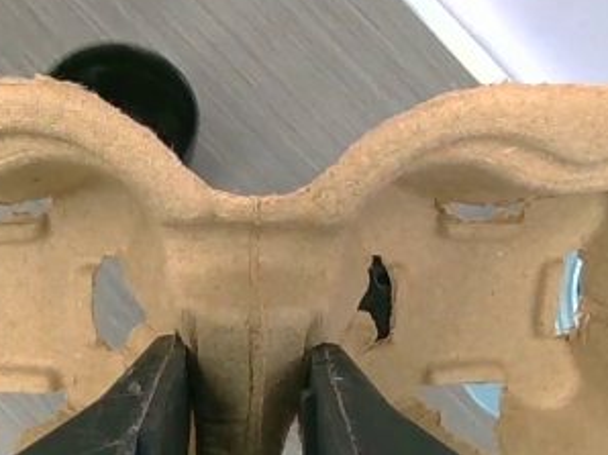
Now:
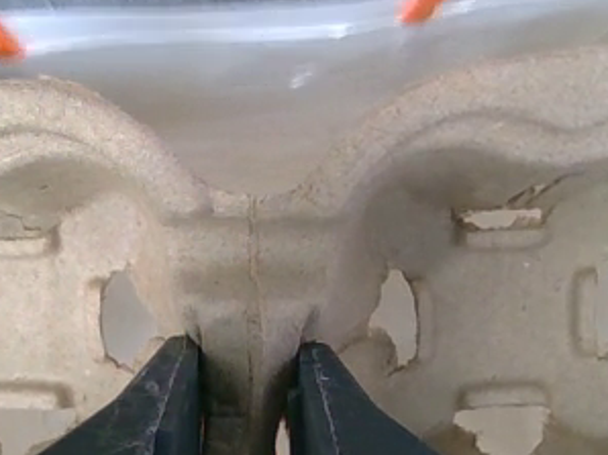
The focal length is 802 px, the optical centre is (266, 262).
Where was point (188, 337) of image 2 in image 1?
moved
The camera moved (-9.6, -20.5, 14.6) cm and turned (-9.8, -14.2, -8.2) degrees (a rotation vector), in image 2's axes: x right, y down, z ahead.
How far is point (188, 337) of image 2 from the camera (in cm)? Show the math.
In image 1: it moved, so can't triangulate
Depth by eye: about 13.9 cm
